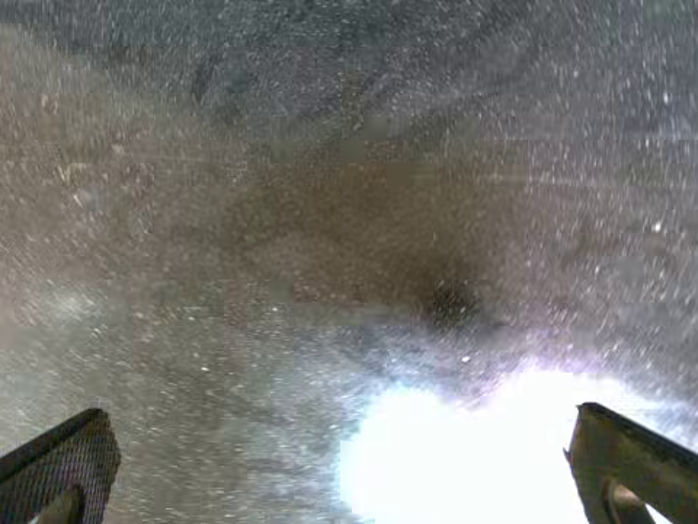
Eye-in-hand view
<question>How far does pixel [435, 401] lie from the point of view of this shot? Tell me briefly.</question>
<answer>It's about 22.9 centimeters away.</answer>
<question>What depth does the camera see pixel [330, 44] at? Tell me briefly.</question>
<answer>I'd say 24.7 centimeters.</answer>
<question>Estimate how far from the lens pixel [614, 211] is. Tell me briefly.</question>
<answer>The depth is 21.9 centimeters.</answer>
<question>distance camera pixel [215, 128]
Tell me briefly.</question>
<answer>About 25.5 centimeters.</answer>
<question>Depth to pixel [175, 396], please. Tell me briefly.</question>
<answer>The camera is 25.4 centimeters from pixel [175, 396].</answer>
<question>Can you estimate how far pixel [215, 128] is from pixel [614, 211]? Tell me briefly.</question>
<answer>approx 20.3 centimeters</answer>
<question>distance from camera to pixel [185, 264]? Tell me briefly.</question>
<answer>25.5 centimeters or so.</answer>
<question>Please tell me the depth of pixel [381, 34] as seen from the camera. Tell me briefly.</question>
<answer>I'd say 24.3 centimeters.</answer>
